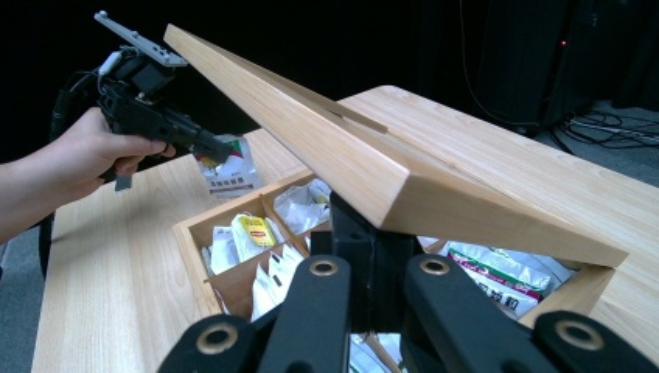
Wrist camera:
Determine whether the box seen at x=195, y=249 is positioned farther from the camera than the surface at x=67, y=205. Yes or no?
no

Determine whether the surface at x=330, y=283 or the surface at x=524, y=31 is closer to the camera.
the surface at x=330, y=283

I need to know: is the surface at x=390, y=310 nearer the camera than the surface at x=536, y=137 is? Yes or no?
yes

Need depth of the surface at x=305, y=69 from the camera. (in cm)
108cm

